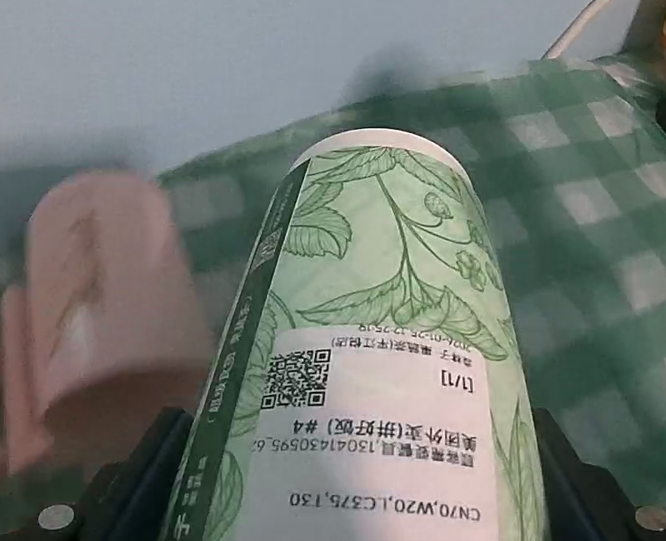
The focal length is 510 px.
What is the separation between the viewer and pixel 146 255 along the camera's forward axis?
182 mm

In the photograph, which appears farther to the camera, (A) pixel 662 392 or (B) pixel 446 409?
(A) pixel 662 392

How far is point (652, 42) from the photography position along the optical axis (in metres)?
0.350

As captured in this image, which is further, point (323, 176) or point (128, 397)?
point (128, 397)

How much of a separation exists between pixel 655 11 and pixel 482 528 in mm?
437

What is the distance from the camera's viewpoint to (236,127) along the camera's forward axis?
281 mm

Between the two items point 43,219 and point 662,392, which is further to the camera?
point 662,392

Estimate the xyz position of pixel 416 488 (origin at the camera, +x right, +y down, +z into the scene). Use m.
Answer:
(0.011, 0.030, 0.066)

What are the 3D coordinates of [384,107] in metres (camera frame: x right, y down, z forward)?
(0.031, -0.100, 0.303)

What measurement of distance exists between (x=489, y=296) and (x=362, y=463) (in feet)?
0.157

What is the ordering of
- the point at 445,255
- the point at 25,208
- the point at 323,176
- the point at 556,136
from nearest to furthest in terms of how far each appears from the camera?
the point at 445,255, the point at 323,176, the point at 25,208, the point at 556,136

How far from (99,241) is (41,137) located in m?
0.102

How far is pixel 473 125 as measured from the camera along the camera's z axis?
30.1cm

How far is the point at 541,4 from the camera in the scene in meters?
0.289

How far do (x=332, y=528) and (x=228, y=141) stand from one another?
0.841ft

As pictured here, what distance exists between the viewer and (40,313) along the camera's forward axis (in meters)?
0.150

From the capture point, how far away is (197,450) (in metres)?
0.079

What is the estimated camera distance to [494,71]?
0.321 meters

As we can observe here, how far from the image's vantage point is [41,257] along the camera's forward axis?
0.163 metres

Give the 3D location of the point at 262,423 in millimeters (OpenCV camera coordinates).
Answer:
(-10, 22, 72)

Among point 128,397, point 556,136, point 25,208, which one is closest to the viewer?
point 128,397

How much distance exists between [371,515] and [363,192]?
2.85 inches

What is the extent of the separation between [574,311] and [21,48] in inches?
11.38
